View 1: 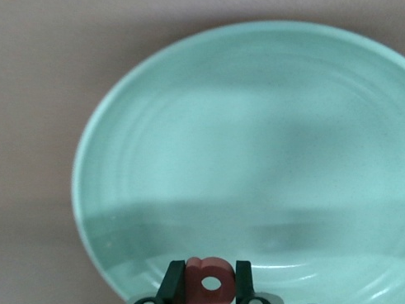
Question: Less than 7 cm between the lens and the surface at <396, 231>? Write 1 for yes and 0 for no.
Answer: 0

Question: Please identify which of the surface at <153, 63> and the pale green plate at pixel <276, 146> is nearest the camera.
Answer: surface at <153, 63>

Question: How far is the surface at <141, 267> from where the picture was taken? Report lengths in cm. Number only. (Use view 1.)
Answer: 19.4

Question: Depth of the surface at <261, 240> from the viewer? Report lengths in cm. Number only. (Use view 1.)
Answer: 18.7

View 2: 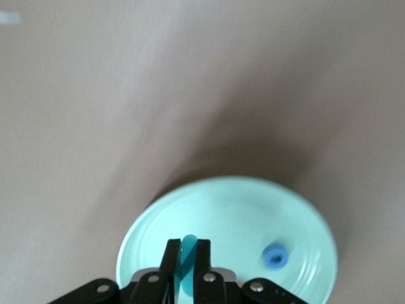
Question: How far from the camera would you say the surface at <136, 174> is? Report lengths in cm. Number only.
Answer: 24.9

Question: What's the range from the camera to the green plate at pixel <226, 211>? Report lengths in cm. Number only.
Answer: 25.6

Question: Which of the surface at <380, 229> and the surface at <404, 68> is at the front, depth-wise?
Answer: surface at <404, 68>

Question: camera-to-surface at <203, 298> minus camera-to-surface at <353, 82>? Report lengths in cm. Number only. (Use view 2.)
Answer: -12.7

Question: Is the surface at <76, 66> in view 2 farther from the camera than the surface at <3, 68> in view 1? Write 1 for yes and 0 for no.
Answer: 1

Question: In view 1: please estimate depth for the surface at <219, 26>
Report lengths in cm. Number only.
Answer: 14.6

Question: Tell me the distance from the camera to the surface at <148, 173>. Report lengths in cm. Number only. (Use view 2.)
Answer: 24.9

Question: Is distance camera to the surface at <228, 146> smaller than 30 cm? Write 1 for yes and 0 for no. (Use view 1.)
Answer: 1

